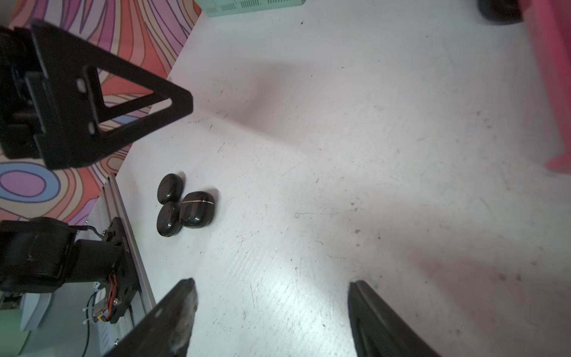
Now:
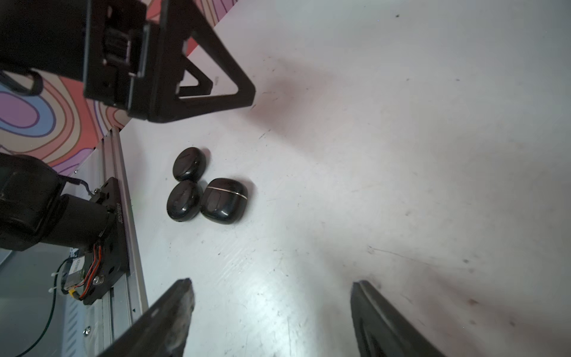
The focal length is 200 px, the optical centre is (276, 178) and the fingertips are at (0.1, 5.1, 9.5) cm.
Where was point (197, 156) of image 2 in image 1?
[174, 180]
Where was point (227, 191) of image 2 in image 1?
[196, 201]
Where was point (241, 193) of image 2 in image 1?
[207, 200]
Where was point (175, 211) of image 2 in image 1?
[163, 229]
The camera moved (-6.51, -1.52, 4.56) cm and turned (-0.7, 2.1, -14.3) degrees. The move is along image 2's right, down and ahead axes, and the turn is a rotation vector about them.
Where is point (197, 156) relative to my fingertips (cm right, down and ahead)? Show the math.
Match in image 1: (174, 180)
Lens distortion: small
With the camera's turn undone = (174, 180) rotated by (0.7, -2.1, 14.3) degrees = (168, 151)
Parallax in x = 168 - 197 = -29 px
Pixels from centre = 168 - 276 = -108 px
Depth = (focal length · move right - pixels from centre · move ahead) / parallax = (200 · (-6.51) - (-108) · 4.56) / (-29) = (-1302 - (-492.48)) / (-29) = -809.52 / (-29) = 27.9 cm
Right of the camera ≈ -10.9 cm
Down from the camera ≈ -2.8 cm
Offset = (right, down, depth) - fingertips = (-10.9, -2.8, 27.9) - (0.1, 5.1, 9.5) = (-11.0, -7.9, 18.4) cm
Between the fingers? no
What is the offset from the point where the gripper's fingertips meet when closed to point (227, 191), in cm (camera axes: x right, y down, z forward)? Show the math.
Match in image 1: (196, 201)
Lens distortion: small
With the camera's turn undone = (196, 201) rotated by (0.7, -2.1, 14.3) degrees = (185, 177)
Parallax in x = 185 - 227 = -42 px
Pixels from centre = 185 - 276 = -91 px
Depth = (focal length · move right - pixels from centre · move ahead) / parallax = (200 · (-6.51) - (-91) · 4.56) / (-42) = (-1302 - (-414.96)) / (-42) = -887.04 / (-42) = 21.1 cm
Right of the camera = (x - centre x) · depth / focal length = (227 - 276) · 21.1 / 200 = -5.2 cm
Down from the camera = (y - centre y) · depth / focal length = (191 - 178) · 21.1 / 200 = 1.4 cm
Offset = (right, down, depth) - fingertips = (-5.2, 1.4, 21.1) - (0.1, 5.1, 9.5) = (-5.3, -3.7, 11.6) cm
Between the fingers? no
